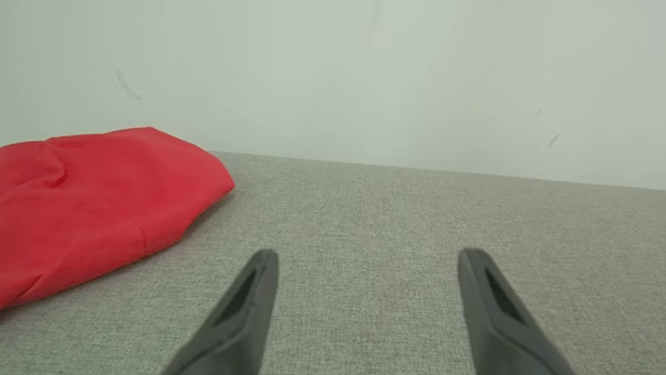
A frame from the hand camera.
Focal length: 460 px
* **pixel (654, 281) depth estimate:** 0.27 m
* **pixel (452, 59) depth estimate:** 0.55 m
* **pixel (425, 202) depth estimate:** 0.36 m
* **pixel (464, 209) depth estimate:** 0.35 m
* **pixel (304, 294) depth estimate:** 0.25 m
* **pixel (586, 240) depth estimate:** 0.32 m
